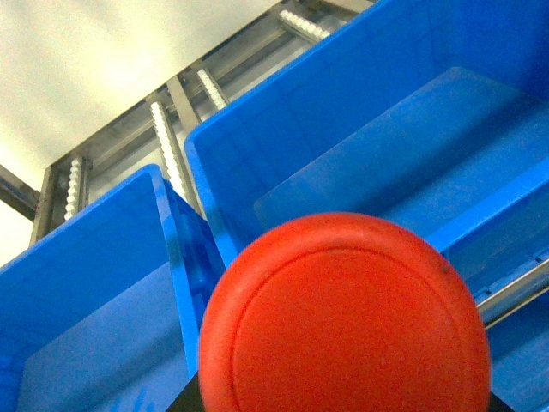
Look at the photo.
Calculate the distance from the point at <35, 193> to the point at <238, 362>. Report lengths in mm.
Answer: 1057mm
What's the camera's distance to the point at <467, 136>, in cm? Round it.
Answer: 46cm
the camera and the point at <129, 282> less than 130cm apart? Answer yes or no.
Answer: yes
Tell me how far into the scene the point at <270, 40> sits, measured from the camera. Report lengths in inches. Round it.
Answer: 39in
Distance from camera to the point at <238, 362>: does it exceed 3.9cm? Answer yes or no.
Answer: yes
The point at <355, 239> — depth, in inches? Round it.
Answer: 3in
